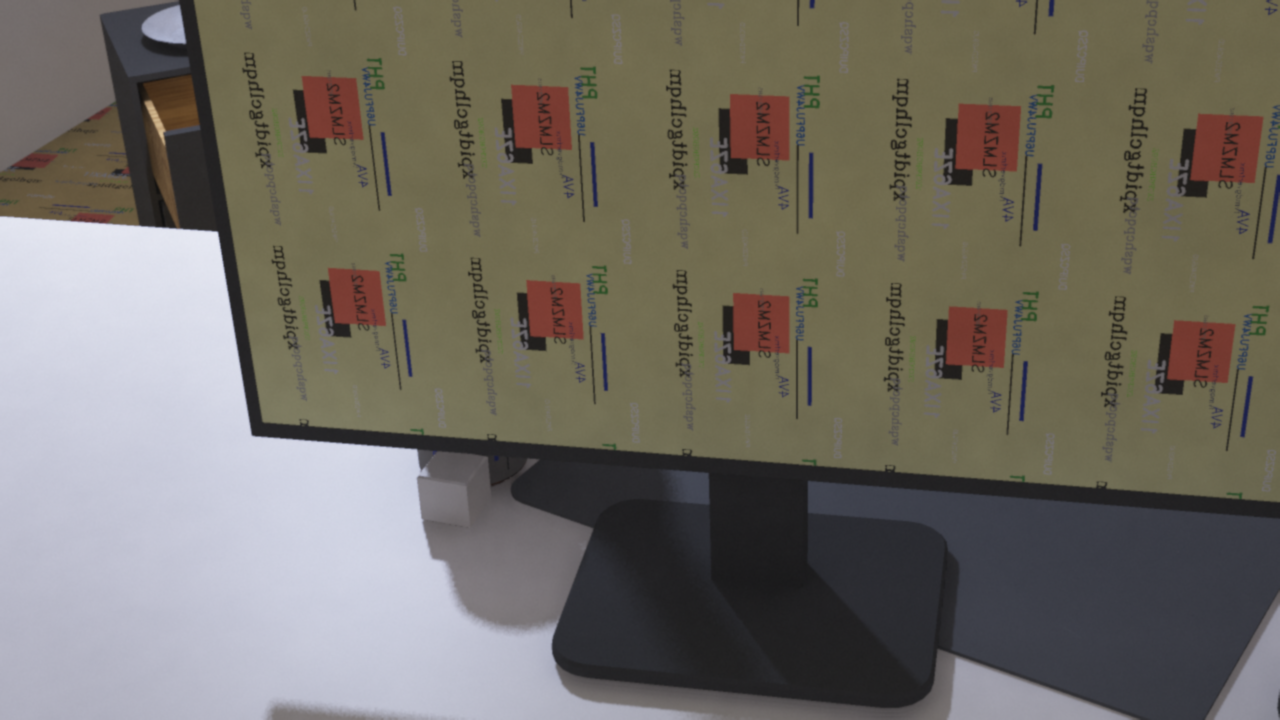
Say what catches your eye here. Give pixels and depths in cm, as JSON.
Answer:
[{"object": "monitor", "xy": [762, 280], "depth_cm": 103.8}]

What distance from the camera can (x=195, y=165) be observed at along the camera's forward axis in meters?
2.180

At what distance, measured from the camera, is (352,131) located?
1.042 metres

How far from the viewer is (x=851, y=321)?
40.95 inches

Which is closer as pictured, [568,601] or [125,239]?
[568,601]

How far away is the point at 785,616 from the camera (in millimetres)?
1127

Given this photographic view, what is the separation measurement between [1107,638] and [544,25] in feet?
1.564

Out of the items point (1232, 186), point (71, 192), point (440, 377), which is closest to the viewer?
point (1232, 186)

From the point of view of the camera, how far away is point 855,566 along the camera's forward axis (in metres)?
1.166

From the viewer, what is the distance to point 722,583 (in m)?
1.157

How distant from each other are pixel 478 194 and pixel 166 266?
60.3 cm

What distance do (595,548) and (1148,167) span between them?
0.420 meters

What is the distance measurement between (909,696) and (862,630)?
0.198ft

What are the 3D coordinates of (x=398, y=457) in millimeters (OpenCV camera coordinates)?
(-164, 66, 1313)

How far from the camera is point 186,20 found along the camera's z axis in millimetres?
1029

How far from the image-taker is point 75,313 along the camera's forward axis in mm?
1508

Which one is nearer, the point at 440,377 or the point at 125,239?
the point at 440,377

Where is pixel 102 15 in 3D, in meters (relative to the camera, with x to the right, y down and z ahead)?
(-0.685, -0.439, 2.462)
